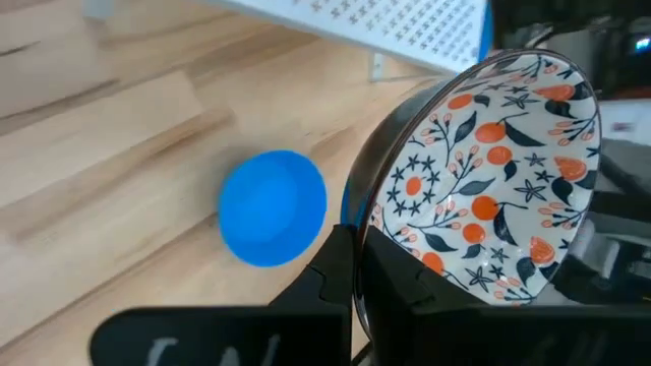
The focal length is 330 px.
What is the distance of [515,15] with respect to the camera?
0.552m

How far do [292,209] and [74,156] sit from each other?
211 mm

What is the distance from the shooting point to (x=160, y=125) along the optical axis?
0.959ft

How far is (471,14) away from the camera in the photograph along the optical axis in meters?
0.313

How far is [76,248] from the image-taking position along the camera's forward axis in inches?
10.69

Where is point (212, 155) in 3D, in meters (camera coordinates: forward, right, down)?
(0.325, -0.115, -0.031)

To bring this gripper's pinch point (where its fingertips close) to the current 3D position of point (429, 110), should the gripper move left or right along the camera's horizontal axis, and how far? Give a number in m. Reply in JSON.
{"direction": "right", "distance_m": 0.020}

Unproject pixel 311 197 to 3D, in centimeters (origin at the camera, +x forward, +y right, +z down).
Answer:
(37.3, -1.8, 1.3)

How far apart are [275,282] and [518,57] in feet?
1.158

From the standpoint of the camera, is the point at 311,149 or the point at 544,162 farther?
the point at 311,149

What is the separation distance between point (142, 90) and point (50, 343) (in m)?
0.225

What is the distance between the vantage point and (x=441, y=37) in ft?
0.960

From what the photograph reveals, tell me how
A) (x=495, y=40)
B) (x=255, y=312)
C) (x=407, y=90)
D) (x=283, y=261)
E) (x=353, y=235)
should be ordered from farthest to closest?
1. (x=495, y=40)
2. (x=407, y=90)
3. (x=283, y=261)
4. (x=353, y=235)
5. (x=255, y=312)

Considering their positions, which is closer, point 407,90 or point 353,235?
point 353,235

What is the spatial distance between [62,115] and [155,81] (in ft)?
0.239

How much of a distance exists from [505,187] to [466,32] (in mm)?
214

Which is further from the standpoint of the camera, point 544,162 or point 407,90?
point 407,90

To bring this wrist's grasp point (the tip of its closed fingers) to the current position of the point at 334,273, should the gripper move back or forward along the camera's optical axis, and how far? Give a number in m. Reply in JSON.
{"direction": "back", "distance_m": 0.039}

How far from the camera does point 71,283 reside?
0.273 m

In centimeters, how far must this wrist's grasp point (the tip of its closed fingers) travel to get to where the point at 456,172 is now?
7.8

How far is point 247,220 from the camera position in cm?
35.6

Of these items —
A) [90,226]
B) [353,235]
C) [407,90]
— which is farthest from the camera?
[407,90]

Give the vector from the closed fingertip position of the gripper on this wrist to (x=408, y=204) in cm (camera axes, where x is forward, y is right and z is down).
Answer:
(4.5, 2.7, -1.0)

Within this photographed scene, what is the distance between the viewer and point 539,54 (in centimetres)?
11.5

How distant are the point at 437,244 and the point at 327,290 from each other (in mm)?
113

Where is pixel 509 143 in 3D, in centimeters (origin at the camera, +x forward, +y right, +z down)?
(15.7, 8.7, -2.0)

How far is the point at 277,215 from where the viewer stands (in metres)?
0.377
